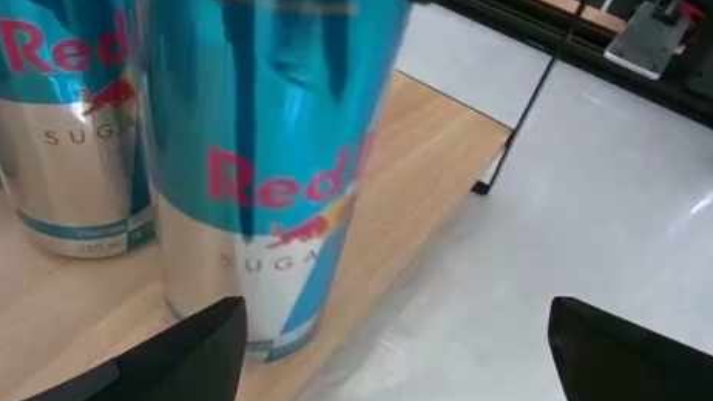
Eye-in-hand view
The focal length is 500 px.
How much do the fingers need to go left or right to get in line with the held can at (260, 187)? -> It comes to 2.8 cm to the left.
